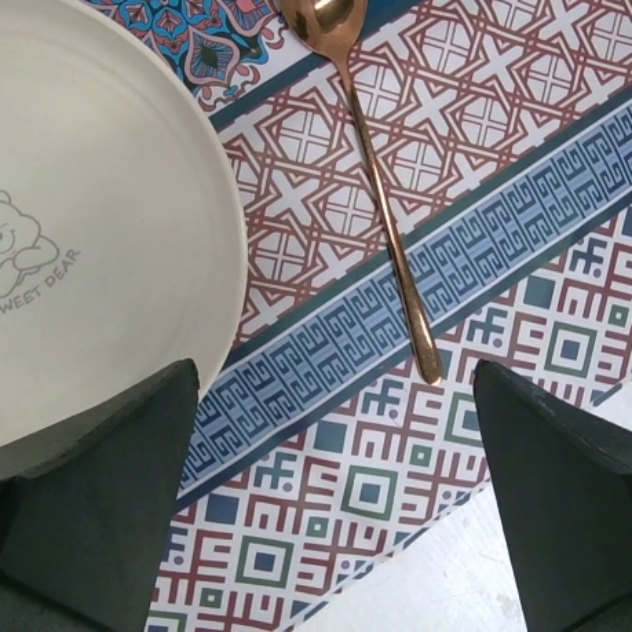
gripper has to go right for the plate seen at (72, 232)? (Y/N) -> N.
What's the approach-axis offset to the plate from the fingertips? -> ~89 mm.
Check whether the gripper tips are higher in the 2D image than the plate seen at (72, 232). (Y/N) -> N.
